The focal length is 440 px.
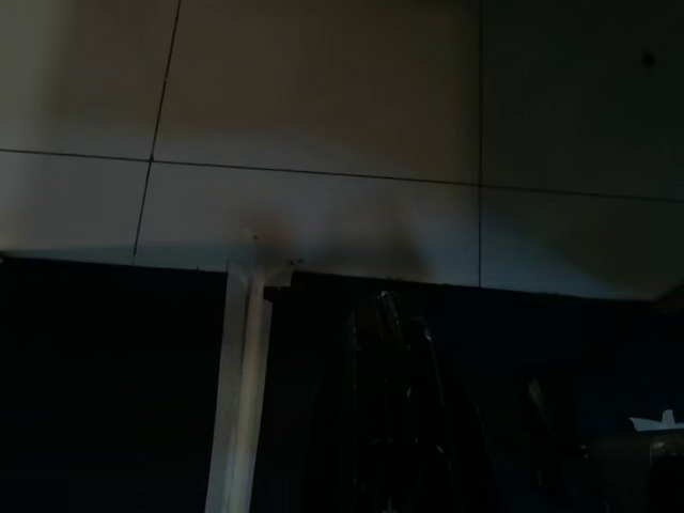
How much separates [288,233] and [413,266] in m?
0.205

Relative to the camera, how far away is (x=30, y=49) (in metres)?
0.808

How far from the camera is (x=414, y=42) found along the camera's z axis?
31.91 inches

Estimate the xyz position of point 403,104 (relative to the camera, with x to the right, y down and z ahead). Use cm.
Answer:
(10.3, -27.7, 78.3)

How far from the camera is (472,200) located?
2.361 ft

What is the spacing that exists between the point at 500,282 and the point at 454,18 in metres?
0.514

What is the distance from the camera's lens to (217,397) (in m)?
0.633

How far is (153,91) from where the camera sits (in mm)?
777

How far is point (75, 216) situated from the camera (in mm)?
702

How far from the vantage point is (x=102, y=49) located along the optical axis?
2.636 feet

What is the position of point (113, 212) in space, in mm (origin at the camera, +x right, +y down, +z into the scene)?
(-382, -74, 703)

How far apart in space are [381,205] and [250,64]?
37.0 cm

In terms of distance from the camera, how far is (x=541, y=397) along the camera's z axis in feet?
2.077

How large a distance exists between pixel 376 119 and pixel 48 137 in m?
0.581

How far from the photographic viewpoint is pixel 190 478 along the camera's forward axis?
0.610 metres

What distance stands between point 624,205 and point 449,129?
13.17 inches

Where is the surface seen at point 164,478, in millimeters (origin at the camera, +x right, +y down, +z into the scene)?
(-259, 314, 609)

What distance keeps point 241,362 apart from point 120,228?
29.7 centimetres
